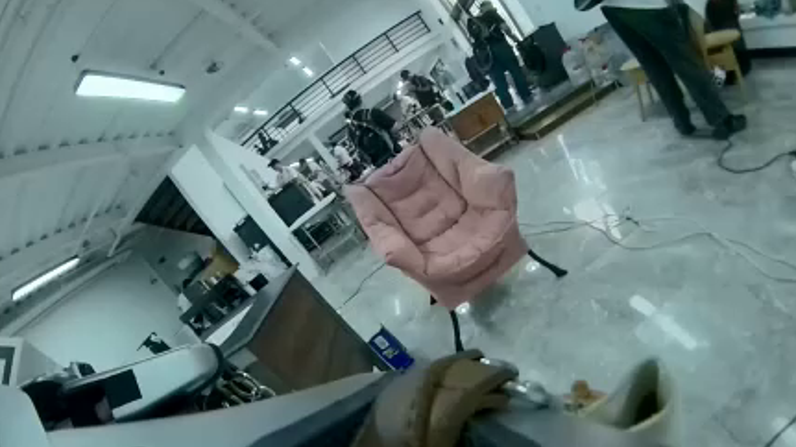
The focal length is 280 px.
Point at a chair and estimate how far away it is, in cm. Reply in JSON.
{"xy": [444, 217], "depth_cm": 138.8}
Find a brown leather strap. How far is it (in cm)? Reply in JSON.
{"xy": [416, 440], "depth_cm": 6.8}
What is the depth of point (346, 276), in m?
3.07
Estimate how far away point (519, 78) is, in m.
3.69
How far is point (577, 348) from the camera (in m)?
0.86
